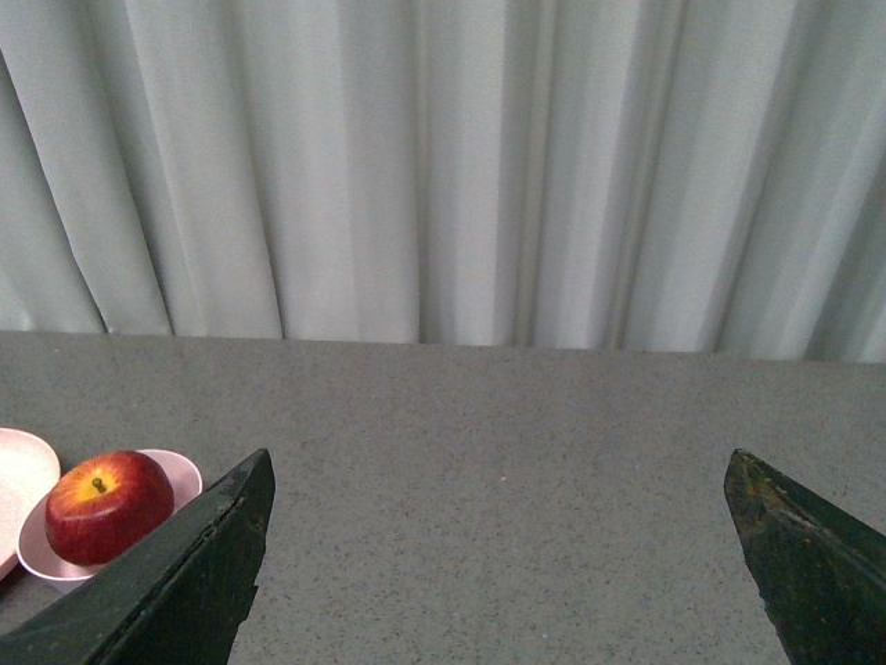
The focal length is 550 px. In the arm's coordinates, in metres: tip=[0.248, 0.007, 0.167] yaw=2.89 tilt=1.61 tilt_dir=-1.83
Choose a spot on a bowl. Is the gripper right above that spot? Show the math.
Bowl: at (42, 561)
Going straight down, the gripper lands: below the image
Offset right in the image ≈ -0.294 m
Offset up in the image ≈ 0.190 m
Image right, in the arm's axes = (cos(yaw), sin(yaw)) = (cos(2.89), sin(2.89)) = (-0.969, 0.249)
Image up, in the arm's axes = (-sin(yaw), cos(yaw)) = (-0.249, -0.969)
Move = offset right × image right + offset up × image up = -0.294 × (-0.969, 0.249) + 0.190 × (-0.249, -0.969) = (0.238, -0.257) m
Target = tip + move = (0.248, 0.007) + (0.238, -0.257) = (0.486, -0.250) m
Distance to move = √(0.238² + (-0.257)²) = 0.350 m
Lined up (within 0.02 m)? 0.350 ≥ 0.02, so no
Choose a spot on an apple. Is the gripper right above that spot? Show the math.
Apple: at (112, 499)
Going straight down, the gripper lands: below the image
Offset right in the image ≈ -0.235 m
Offset up in the image ≈ 0.200 m
Image right, in the arm's axes = (cos(yaw), sin(yaw)) = (cos(2.89), sin(2.89)) = (-0.969, 0.249)
Image up, in the arm's axes = (-sin(yaw), cos(yaw)) = (-0.249, -0.969)
Move = offset right × image right + offset up × image up = -0.235 × (-0.969, 0.249) + 0.200 × (-0.249, -0.969) = (0.178, -0.252) m
Target = tip + move = (0.248, 0.007) + (0.178, -0.252) = (0.426, -0.245) m
Distance to move = √(0.178² + (-0.252)²) = 0.309 m
Lined up (within 0.02 m)? 0.309 ≥ 0.02, so no
